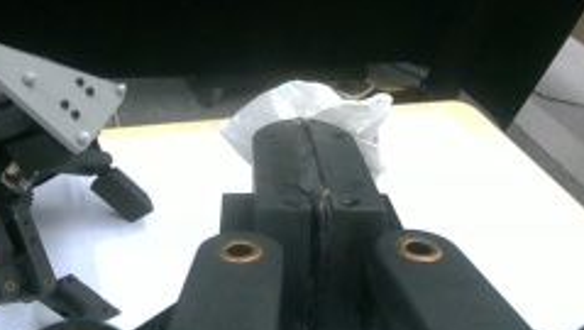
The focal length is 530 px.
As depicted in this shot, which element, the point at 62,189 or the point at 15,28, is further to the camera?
the point at 15,28

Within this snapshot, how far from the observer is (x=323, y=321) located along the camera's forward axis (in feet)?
0.285

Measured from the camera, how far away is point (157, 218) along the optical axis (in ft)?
1.221

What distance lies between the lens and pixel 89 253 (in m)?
0.338

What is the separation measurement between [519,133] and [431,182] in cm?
149.4

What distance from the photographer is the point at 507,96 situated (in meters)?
1.483

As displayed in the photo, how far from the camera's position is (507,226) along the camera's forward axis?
1.483ft

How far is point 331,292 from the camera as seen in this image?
3.37 inches

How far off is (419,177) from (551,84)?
1926mm

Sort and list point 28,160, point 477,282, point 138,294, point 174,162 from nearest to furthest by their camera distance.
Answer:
point 477,282 < point 28,160 < point 138,294 < point 174,162

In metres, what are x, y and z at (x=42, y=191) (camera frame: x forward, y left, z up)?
(0.364, 0.176, -0.019)

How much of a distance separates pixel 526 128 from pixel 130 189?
1.763 meters

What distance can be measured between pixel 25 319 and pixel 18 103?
0.457 ft

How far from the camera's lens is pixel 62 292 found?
0.271 meters

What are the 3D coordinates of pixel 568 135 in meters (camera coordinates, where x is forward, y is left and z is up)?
(1.879, -0.934, 0.103)

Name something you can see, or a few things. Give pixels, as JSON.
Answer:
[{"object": "crumpled white bag", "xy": [299, 103]}]

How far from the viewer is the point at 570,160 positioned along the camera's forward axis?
1.762 m

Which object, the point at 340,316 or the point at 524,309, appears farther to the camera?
the point at 524,309
